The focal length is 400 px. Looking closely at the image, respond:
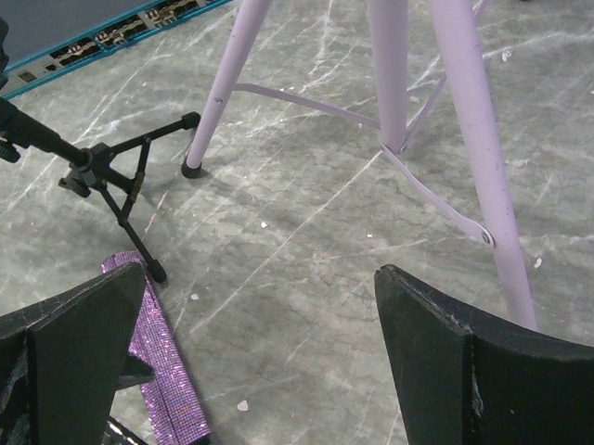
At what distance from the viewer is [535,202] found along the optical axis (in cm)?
33.1

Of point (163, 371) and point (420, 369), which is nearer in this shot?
point (420, 369)

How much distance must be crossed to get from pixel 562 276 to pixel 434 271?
9.1 centimetres

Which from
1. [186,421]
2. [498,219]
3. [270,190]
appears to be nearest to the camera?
[498,219]

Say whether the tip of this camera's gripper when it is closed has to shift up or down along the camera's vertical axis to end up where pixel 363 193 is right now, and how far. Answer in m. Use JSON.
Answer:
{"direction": "up", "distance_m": 0.044}

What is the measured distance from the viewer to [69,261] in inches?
16.67

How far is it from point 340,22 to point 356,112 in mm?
109

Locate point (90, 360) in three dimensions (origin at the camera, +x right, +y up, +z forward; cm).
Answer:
(-5.5, -3.7, 10.4)

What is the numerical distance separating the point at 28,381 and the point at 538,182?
0.36m

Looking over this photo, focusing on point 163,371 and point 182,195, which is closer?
point 163,371

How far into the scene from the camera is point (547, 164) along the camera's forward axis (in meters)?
0.34

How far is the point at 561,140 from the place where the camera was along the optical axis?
339mm

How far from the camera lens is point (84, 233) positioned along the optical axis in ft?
1.41

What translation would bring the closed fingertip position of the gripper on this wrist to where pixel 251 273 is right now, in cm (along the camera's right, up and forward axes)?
(-2.9, -3.0, 22.2)

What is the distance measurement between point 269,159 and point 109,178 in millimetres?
153

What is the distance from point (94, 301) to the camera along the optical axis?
10.6cm

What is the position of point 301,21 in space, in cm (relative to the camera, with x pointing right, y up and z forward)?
(0.4, 21.7, 43.4)

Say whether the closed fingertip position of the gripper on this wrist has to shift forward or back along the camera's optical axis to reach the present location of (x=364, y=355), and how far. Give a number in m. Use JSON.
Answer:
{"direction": "forward", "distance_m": 0.181}

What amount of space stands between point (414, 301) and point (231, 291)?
280 mm

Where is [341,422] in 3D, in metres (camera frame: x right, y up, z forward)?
(0.034, -0.158, 0.320)

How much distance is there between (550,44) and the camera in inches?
14.28

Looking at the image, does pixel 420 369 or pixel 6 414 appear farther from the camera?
pixel 420 369

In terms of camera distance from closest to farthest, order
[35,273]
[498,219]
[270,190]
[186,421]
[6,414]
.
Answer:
1. [6,414]
2. [498,219]
3. [186,421]
4. [270,190]
5. [35,273]

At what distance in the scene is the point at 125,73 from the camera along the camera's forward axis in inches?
18.77

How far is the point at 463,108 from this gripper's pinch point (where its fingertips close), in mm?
102

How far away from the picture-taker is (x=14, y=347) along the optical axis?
0.241 ft

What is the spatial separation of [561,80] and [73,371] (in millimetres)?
411
